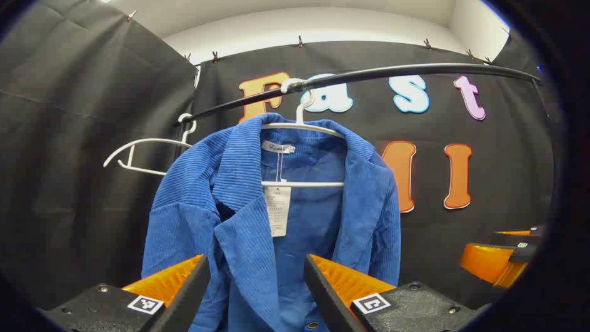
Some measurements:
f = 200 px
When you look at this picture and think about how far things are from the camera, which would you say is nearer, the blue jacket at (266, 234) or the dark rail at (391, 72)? the blue jacket
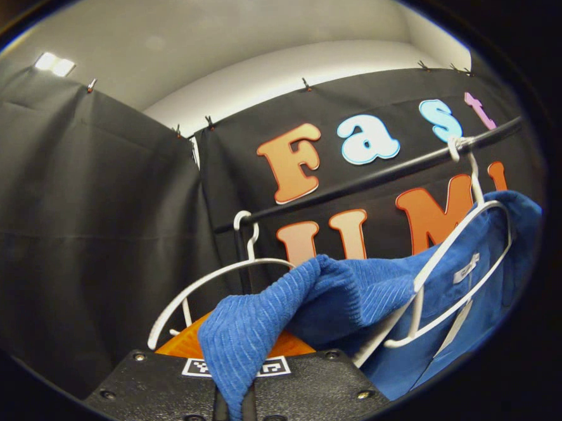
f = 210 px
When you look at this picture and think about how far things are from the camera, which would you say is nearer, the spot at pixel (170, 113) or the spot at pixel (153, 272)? the spot at pixel (153, 272)
